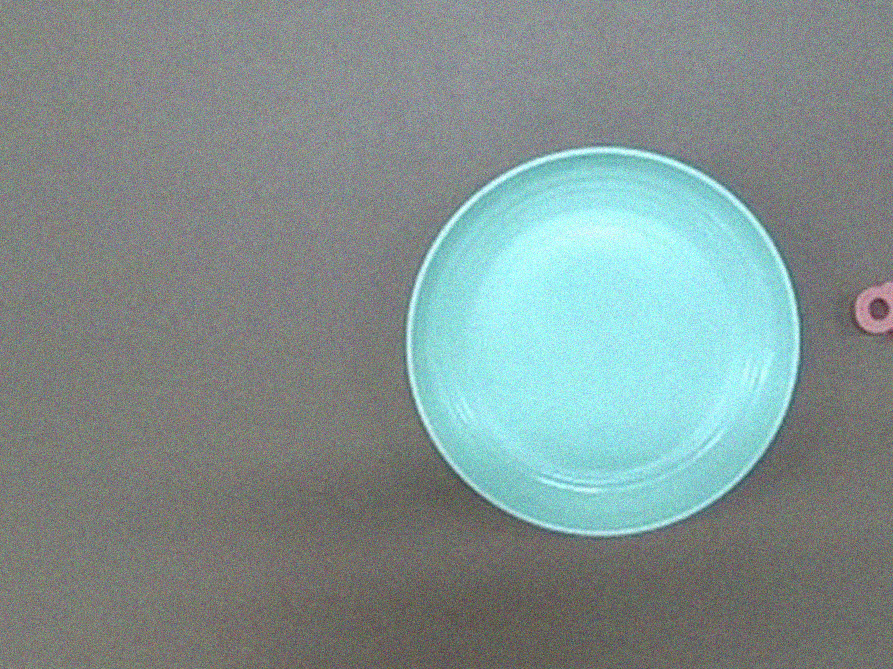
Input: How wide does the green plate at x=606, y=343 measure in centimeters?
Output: 19.7
